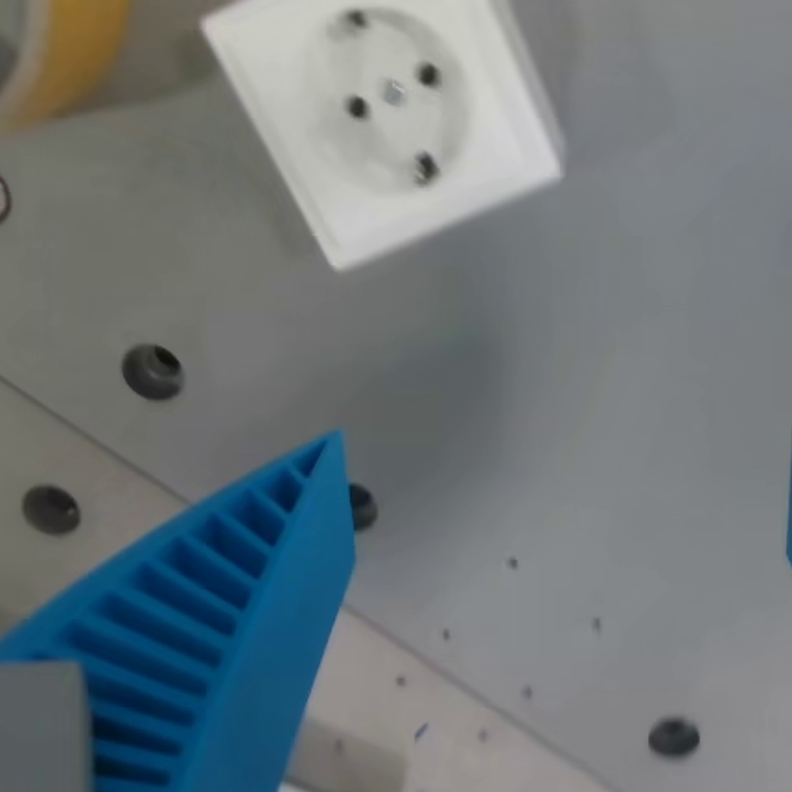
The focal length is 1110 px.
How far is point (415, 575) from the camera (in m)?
0.36
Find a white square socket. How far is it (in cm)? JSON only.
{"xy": [402, 118], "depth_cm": 26.6}
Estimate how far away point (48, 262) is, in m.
0.32
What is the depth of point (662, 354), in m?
0.33
